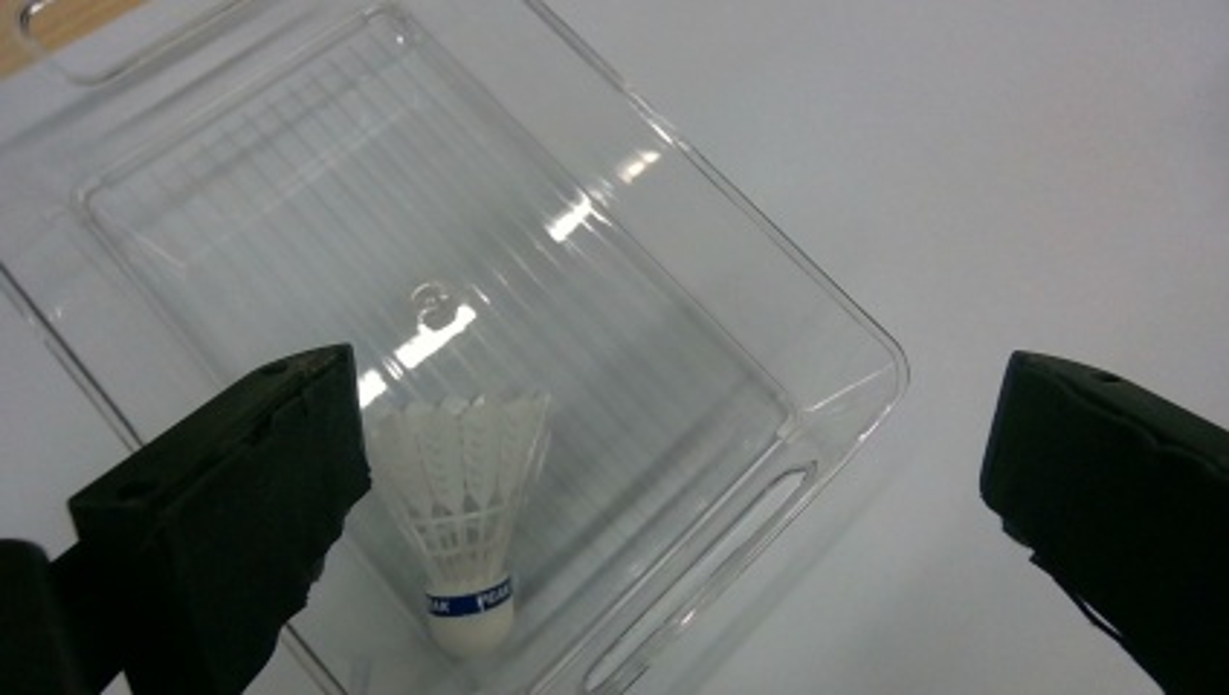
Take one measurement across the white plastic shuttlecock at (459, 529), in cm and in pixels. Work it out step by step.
Actual span ≈ 8.4 cm
Edges: (459, 401), (459, 655)
Apparent span = 655 - 401 = 254 px
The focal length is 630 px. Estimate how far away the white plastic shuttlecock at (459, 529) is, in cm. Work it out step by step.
Distance from the camera = focal length · actual span / apparent span = 630 · 8.4 / 254 = 20.8 cm
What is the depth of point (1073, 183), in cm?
27.9
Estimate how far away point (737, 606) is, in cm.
22.1
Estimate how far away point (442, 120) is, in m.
0.262
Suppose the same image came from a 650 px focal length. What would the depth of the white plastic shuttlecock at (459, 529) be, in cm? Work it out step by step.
Distance from the camera = focal length · actual span / apparent span = 650 · 8.4 / 254 = 21.5 cm
